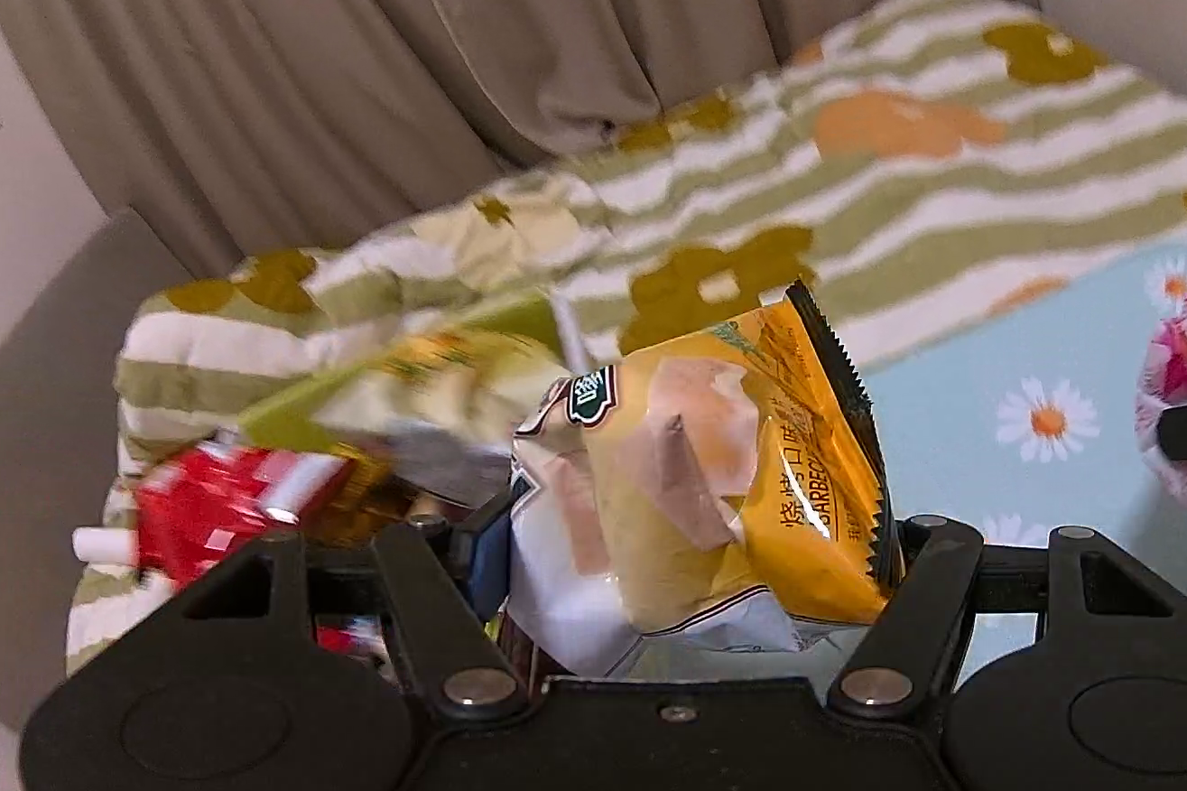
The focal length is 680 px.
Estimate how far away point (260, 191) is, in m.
1.308
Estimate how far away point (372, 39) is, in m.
1.155
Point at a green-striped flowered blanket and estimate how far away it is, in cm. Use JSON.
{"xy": [943, 161], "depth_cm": 79.2}
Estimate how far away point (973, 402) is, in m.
0.366
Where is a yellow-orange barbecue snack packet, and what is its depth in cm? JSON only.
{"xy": [702, 487], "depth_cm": 11.3}
